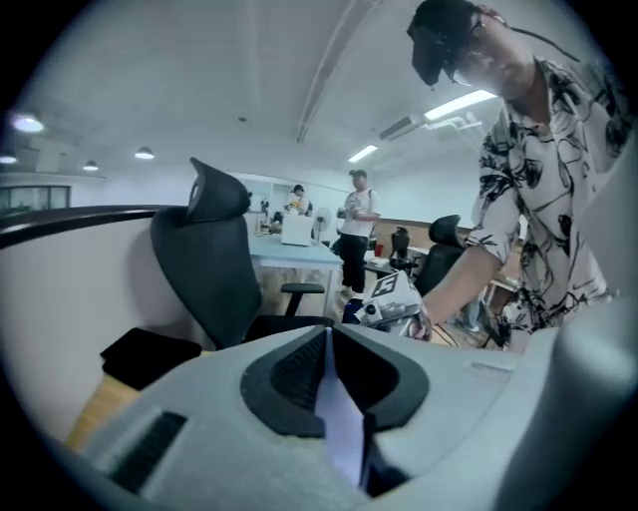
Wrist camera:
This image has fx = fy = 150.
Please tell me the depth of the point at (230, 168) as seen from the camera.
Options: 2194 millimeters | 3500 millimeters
3500 millimeters
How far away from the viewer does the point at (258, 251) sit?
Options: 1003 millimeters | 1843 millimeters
1003 millimeters
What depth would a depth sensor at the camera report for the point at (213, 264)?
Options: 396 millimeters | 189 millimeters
396 millimeters
